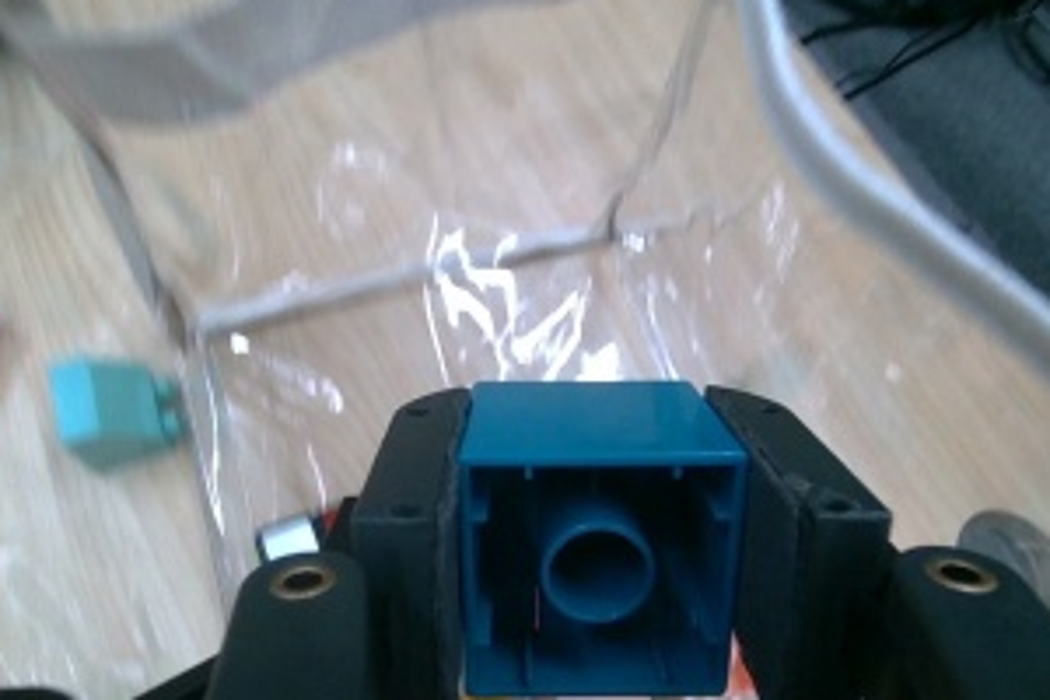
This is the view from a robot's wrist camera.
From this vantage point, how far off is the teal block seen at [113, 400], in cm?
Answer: Maybe 26.6 centimeters.
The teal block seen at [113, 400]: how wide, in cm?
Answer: Maybe 4.0 centimeters.
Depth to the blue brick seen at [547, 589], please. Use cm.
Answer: The blue brick seen at [547, 589] sits about 8.3 centimeters away.
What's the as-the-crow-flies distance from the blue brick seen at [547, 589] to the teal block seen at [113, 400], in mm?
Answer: I'd say 236 millimeters.
